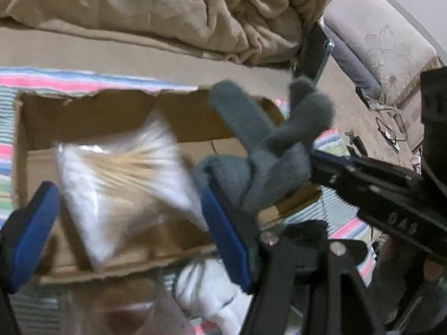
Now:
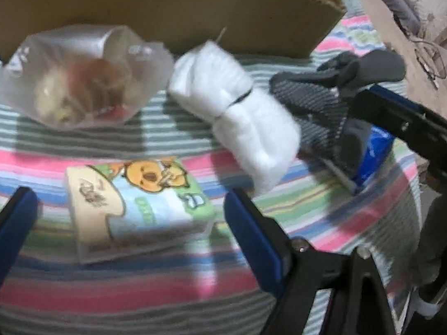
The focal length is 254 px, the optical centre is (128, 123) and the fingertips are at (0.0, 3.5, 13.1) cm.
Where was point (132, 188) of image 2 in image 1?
out of view
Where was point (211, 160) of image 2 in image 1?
[201, 327]
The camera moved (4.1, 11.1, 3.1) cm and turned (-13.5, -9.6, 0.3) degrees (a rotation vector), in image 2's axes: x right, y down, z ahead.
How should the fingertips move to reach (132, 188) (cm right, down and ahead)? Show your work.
Same point in image 1: out of view, so can't triangulate
Depth ≈ 11.1 cm
Right of the camera = (x - centre x) · depth / focal length = (132 - 128) · 11.1 / 254 = 0.2 cm
Down from the camera = (y - centre y) · depth / focal length = (188 - 123) · 11.1 / 254 = 2.8 cm
Offset = (right, down, depth) - fingertips = (0.2, 2.8, 11.1) - (0.0, 3.5, 13.1) = (0.2, -0.7, -2.0) cm
Between the fingers? maybe
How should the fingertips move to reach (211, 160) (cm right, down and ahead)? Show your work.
Same point in image 1: (201, 327)
Lens distortion: too large to triangulate
Depth ≈ 15.1 cm
Right of the camera ≈ 5.2 cm
Down from the camera ≈ 2.3 cm
Offset = (right, down, depth) - fingertips = (5.2, 2.3, 15.1) - (0.0, 3.5, 13.1) = (5.2, -1.2, 2.0) cm
Between the fingers? no
